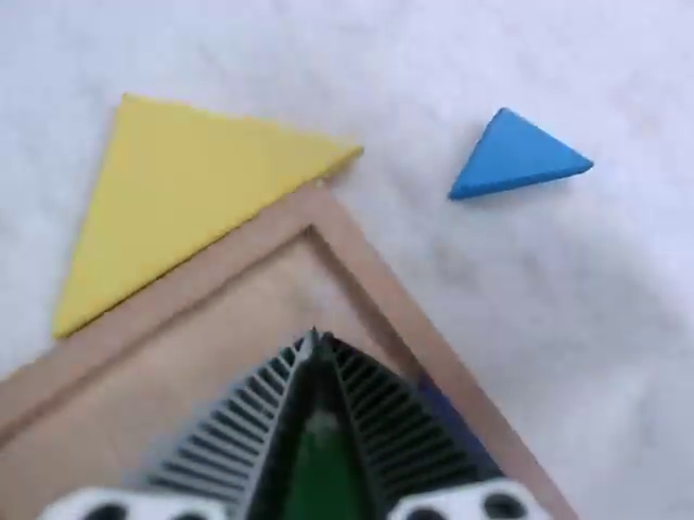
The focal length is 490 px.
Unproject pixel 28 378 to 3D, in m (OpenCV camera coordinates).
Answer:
(-0.077, 0.028, 0.118)

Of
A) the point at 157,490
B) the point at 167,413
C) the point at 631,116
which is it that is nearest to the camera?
the point at 157,490

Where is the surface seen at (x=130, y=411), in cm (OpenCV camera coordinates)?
(-5.5, 3.8, 12.5)

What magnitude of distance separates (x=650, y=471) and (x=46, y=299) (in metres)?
0.174

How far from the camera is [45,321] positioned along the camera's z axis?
12.9 cm

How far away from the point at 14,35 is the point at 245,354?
0.389 feet

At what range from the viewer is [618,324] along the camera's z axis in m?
0.149

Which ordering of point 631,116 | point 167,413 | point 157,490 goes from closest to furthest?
point 157,490, point 167,413, point 631,116

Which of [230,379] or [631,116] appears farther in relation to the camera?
[631,116]

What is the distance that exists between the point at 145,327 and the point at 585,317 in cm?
12.5

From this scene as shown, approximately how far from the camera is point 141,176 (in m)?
0.132

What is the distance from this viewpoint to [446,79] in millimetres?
161

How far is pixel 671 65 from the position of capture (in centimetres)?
17.4

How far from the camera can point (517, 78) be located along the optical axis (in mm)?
164

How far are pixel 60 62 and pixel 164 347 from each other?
9.1cm

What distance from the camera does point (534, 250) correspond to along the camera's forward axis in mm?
151

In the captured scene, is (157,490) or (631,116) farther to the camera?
(631,116)

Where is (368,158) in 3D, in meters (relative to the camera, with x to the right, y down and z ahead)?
(0.006, -0.031, 0.151)

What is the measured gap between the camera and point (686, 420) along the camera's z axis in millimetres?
145

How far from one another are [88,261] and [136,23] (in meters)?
0.078

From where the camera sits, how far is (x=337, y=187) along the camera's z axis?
0.484ft

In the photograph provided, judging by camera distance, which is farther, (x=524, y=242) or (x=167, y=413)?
(x=524, y=242)

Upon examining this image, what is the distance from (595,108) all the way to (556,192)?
3.5 cm
